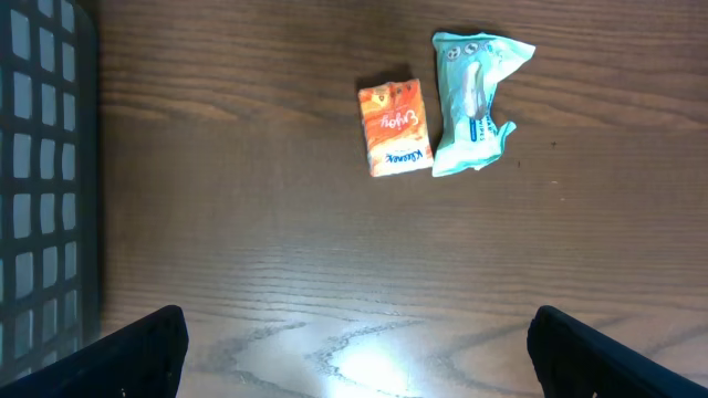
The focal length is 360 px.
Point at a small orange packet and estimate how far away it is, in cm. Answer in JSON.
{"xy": [394, 123], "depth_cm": 29.1}
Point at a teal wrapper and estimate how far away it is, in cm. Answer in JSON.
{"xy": [480, 56], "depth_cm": 28.4}
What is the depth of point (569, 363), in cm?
7.8
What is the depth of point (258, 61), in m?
0.317
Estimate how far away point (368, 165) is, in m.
0.325
